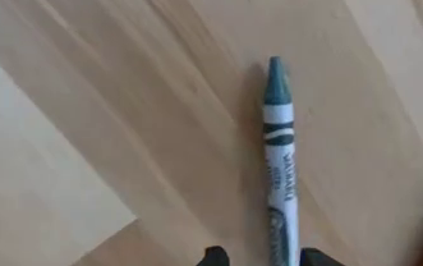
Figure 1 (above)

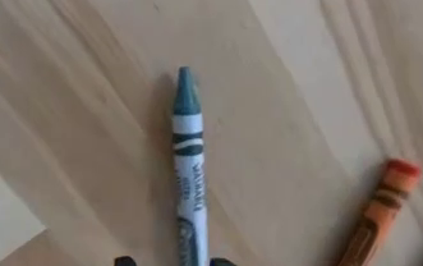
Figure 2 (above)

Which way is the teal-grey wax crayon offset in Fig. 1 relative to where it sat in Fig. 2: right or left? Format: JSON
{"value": "right"}

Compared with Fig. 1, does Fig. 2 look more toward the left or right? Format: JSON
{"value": "right"}

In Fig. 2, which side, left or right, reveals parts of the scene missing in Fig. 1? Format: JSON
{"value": "right"}

